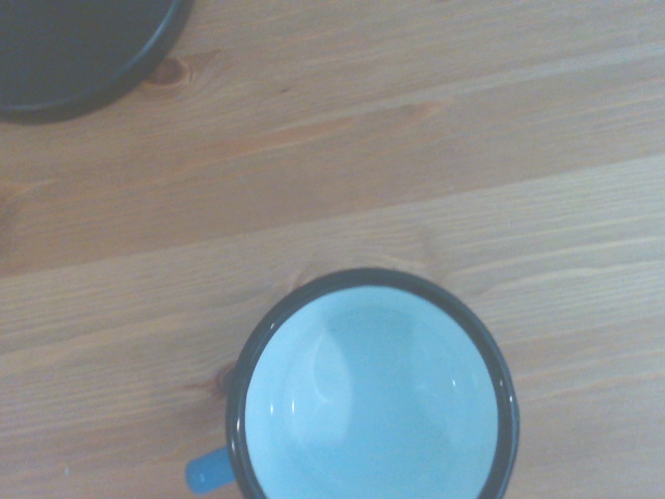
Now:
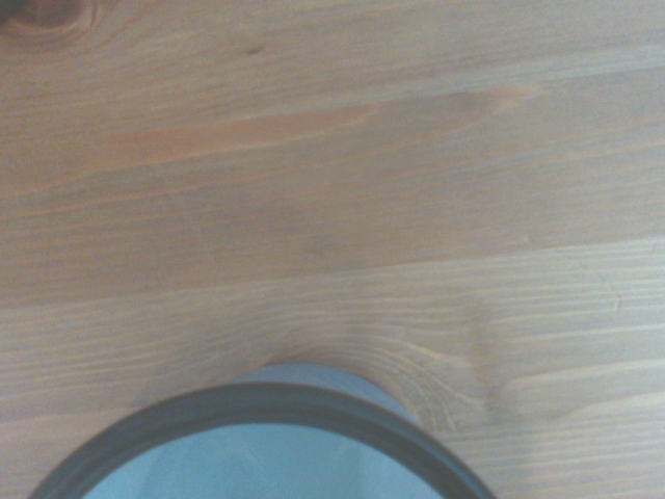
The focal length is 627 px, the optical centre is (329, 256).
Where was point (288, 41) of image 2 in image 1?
[303, 83]
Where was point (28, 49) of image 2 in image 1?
[151, 100]
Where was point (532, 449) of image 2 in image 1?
hidden
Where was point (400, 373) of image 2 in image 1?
hidden
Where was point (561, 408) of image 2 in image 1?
[480, 286]
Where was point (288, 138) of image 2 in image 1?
[306, 139]
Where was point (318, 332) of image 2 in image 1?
[330, 252]
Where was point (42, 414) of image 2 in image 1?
[167, 311]
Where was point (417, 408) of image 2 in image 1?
hidden
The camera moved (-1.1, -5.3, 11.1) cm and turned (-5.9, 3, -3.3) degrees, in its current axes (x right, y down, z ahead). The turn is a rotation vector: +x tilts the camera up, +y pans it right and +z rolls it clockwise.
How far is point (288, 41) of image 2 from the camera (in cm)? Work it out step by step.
Same point in image 1: (303, 83)
Lens distortion: small
Without the rotation = (303, 83) rotated by (5.9, -3, 3.3) degrees = (281, 8)
Disparity in y = 8 − 41 = -33 px
Pixels from centre = 8 − 256 = -248 px
Depth = (focal length × move down − pixels from centre × move ahead) / disparity = (627 × (-5.3) − (-248) × 11.1) / (-33) = (-3323.1 − (-2752.8)) / (-33) = -570.3 / (-33) = 17.3 cm
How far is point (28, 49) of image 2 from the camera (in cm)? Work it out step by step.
Same point in image 1: (151, 100)
Lens distortion: small
Without the rotation = (151, 100) rotated by (5.9, -3, 3.3) degrees = (120, 15)
Disparity in x = 120 − 28 = 92 px
Pixels from centre = 120 − 329 = -209 px
Depth = (focal length × move right − pixels from centre × move ahead) / disparity = (627 × (-1.1) − (-209) × 11.1) / 92 = (-689.7 − (-2319.9)) / 92 = 1630.2 / 92 = 17.7 cm
